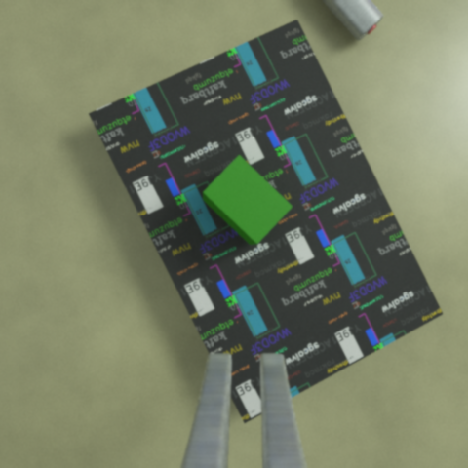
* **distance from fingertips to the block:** 100 millimetres.
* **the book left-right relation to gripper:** Right.
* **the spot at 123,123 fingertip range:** 157 millimetres.
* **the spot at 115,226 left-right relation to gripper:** Left.
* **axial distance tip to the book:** 115 millimetres.
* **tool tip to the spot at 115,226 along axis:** 130 millimetres.
